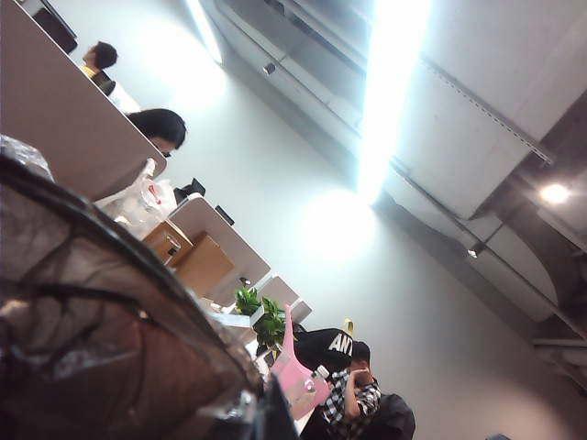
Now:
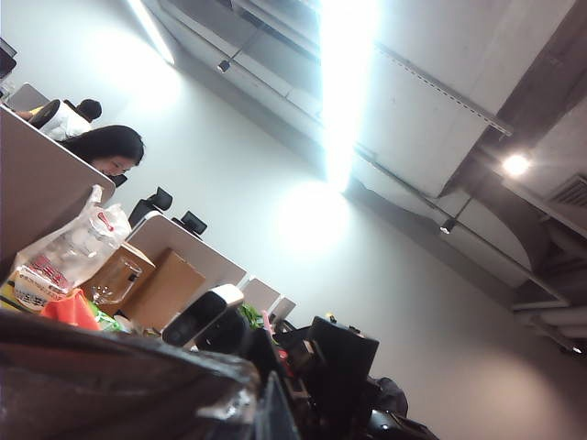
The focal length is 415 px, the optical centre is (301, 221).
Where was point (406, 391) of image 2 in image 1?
[414, 411]
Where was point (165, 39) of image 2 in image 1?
[216, 38]
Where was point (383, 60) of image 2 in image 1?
[430, 75]
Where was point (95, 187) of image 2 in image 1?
[149, 160]
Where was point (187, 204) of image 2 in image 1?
[217, 200]
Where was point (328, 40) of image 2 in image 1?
[376, 52]
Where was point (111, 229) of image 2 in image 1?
[159, 202]
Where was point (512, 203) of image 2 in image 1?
[545, 235]
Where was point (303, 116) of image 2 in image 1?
[341, 125]
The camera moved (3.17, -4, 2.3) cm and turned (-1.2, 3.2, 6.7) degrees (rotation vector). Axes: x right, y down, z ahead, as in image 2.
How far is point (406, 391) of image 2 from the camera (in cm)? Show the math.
Same point in image 1: (414, 411)
Lens distortion: small
With the camera's turn undone = (414, 411) rotated by (1.2, -3.2, -6.7) degrees = (409, 385)
Shift in y = 385 − 391 = -6 px, too small to triangulate
Depth ≈ 437.5 cm
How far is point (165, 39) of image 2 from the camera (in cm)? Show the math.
Same point in image 1: (216, 38)
Lens distortion: small
With the camera's turn undone = (216, 38) rotated by (1.2, -3.2, -6.7) degrees = (169, 38)
Shift in x = 169 − 165 = 4 px, too small to triangulate
Depth ≈ 542.4 cm
